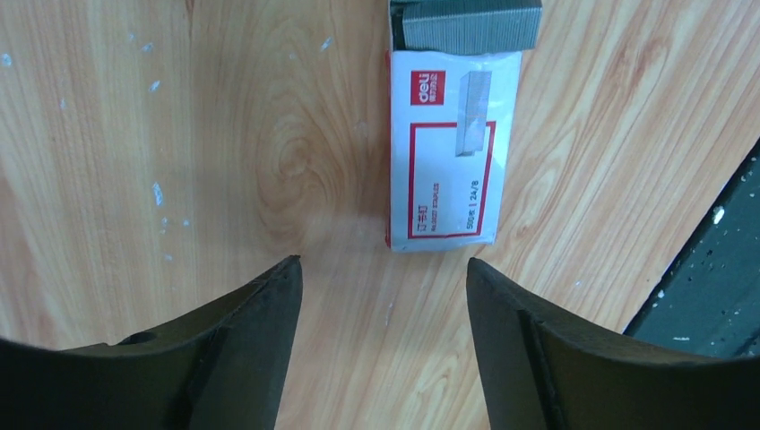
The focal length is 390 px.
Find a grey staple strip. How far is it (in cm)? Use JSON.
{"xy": [460, 27], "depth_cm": 10.3}
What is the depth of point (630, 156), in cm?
14.2
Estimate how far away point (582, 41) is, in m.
0.12
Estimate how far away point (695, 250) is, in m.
0.16
